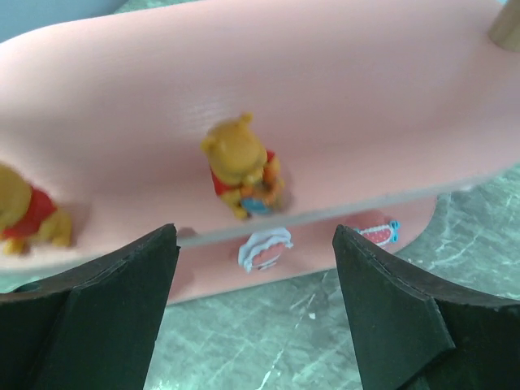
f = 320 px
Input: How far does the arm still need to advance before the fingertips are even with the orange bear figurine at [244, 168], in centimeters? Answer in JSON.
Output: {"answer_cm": 0.5}
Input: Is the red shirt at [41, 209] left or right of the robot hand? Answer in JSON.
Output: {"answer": "left"}
